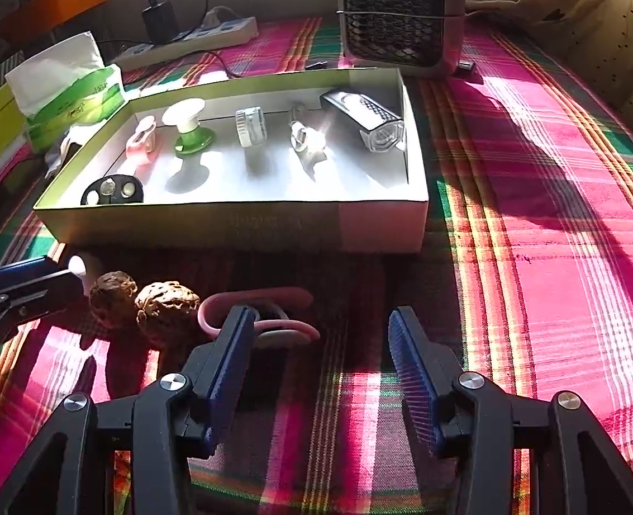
The image puts the spot at pixel (85, 153) at a depth of 0.217 m.
In the depth comparison of the spot at pixel (241, 41) and the spot at pixel (160, 239), the closer one is the spot at pixel (160, 239).
The direct distance between the spot at pixel (85, 153) and the spot at pixel (308, 189) works out to 0.182 m.
When the spot at pixel (469, 90) and the spot at pixel (190, 17) are compared by distance to the camera, the closer is the spot at pixel (469, 90).
The image puts the spot at pixel (426, 339) at a depth of 0.099 m.
Along the camera's viewing axis, the spot at pixel (308, 189) is 0.200 m out.
The segment joining the spot at pixel (190, 17) and the spot at pixel (160, 239) has a length of 0.604 m.
The distance of the spot at pixel (241, 41) from the spot at pixel (469, 90) is about 0.331 m.
